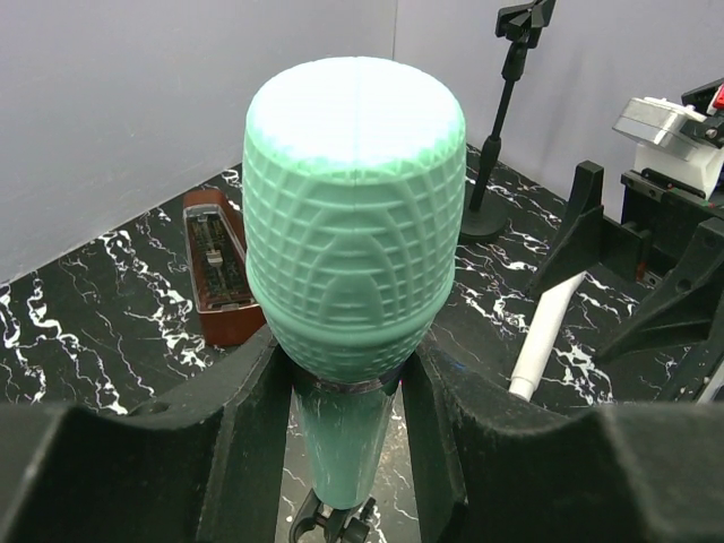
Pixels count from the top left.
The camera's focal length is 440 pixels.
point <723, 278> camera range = 285 mm
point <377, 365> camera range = 99 mm
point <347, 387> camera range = 111 mm
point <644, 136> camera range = 286 mm
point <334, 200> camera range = 69 mm
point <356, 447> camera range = 143 mm
